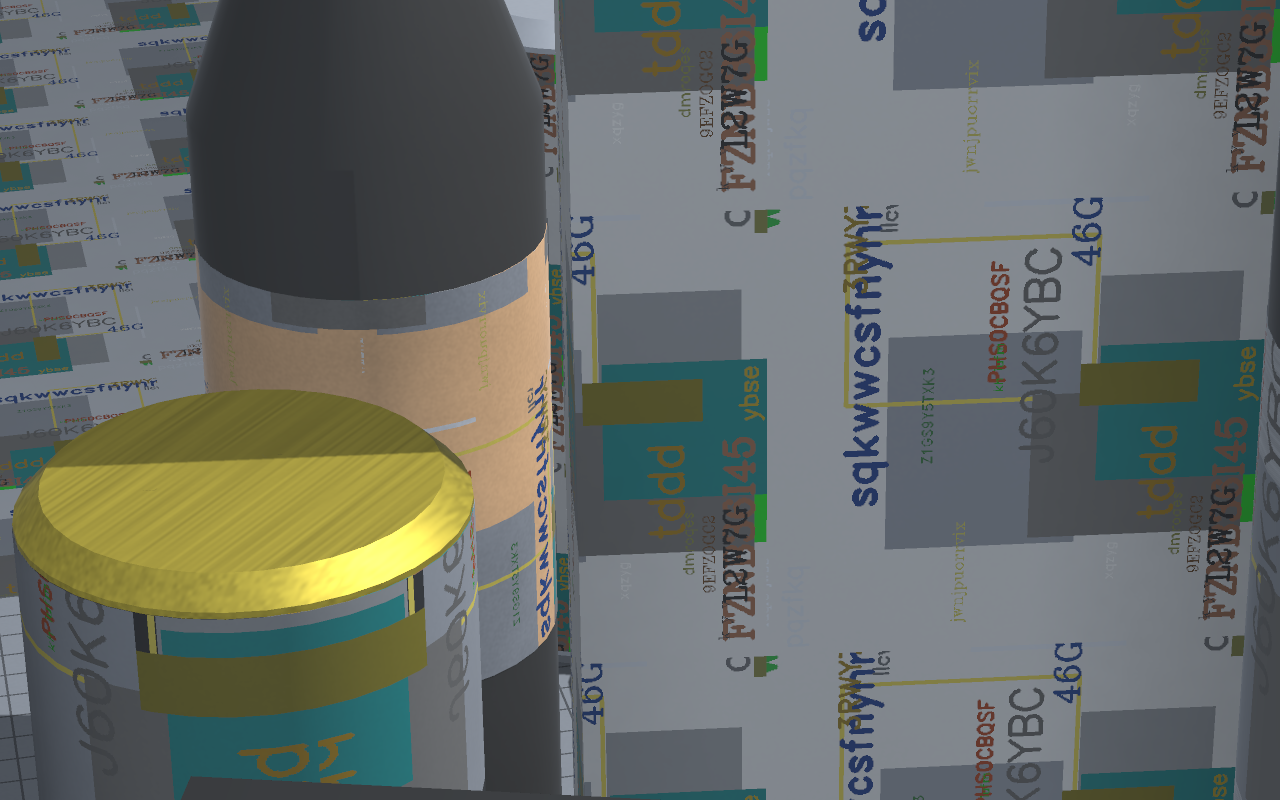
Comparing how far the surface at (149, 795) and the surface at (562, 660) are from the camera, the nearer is the surface at (149, 795).
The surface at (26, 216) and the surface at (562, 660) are 240 centimeters apart.
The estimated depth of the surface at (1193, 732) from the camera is 57 centimeters.
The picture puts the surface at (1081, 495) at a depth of 55 centimeters.
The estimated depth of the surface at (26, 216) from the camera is 304 centimeters.
